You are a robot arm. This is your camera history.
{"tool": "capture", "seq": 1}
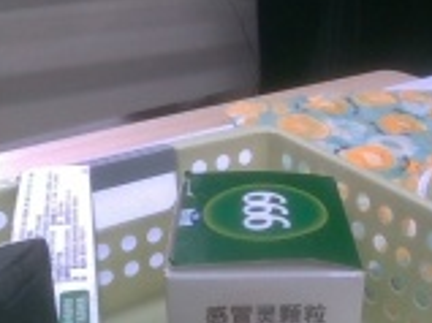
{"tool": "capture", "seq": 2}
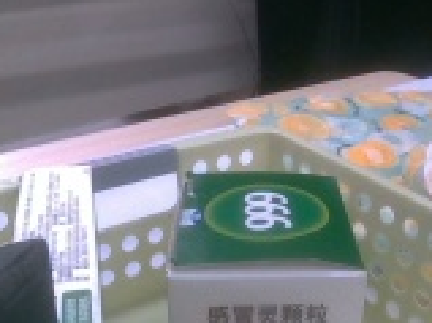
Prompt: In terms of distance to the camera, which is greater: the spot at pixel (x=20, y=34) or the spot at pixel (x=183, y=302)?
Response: The spot at pixel (x=20, y=34) lies farther out.

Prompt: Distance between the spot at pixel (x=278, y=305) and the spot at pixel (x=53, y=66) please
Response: About 147.8 centimetres.

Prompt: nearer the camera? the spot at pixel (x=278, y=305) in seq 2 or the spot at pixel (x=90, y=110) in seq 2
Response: The spot at pixel (x=278, y=305) in seq 2 is the nearer one.

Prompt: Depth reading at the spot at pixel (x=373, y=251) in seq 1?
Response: The camera is 28.6 centimetres from the spot at pixel (x=373, y=251) in seq 1.

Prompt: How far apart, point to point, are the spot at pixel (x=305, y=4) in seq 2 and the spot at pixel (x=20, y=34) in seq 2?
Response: My estimate is 71.6 centimetres.

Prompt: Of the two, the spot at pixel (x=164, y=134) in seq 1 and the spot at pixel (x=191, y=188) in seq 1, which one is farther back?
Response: The spot at pixel (x=164, y=134) in seq 1 is the more distant one.

